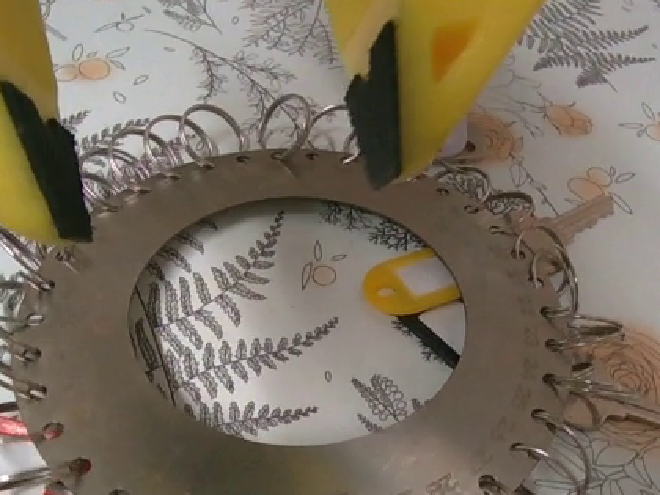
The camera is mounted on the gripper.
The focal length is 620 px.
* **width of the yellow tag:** 2.6 cm
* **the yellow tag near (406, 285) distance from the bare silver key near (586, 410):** 6.0 cm
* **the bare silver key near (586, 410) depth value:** 16.2 cm
